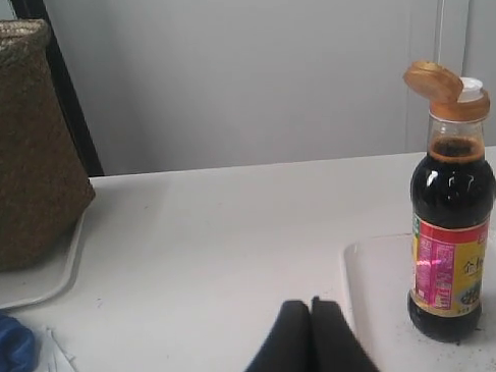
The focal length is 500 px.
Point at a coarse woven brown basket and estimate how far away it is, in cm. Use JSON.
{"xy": [24, 143], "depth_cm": 54.9}
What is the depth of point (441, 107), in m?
0.344
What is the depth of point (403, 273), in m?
0.539
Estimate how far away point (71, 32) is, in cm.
105.5
